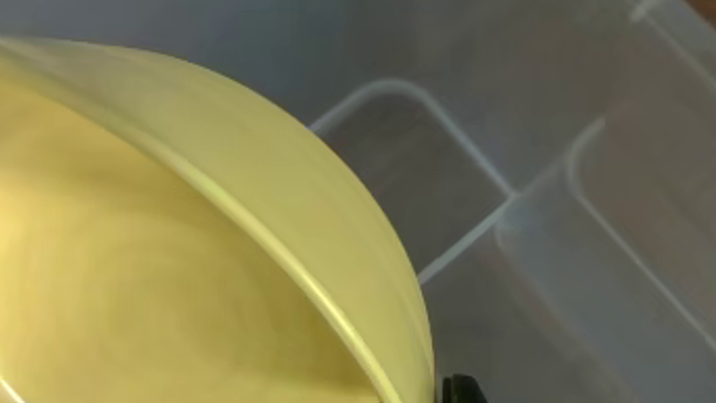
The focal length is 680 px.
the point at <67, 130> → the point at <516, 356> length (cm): 16
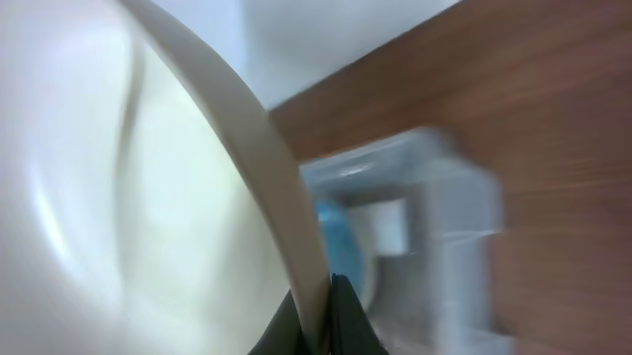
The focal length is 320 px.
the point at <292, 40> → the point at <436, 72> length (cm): 22
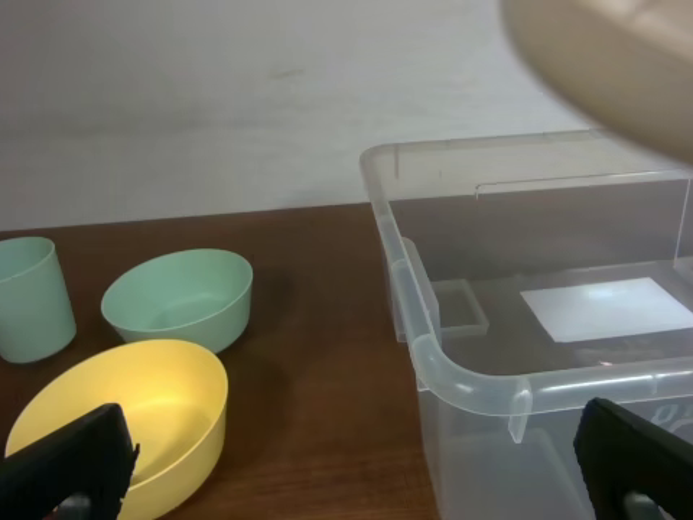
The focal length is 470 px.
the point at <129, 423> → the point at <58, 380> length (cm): 5
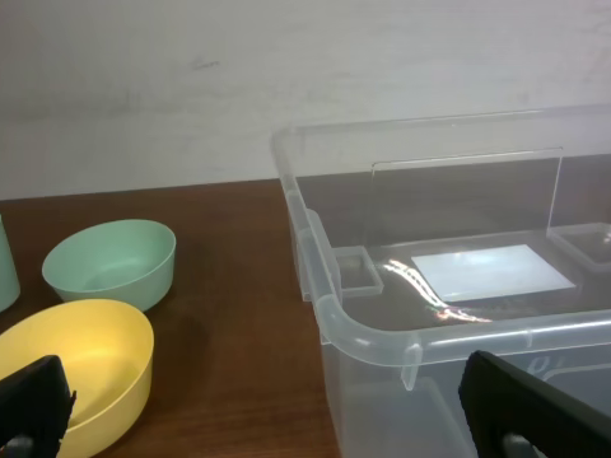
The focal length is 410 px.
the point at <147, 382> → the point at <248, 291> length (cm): 14
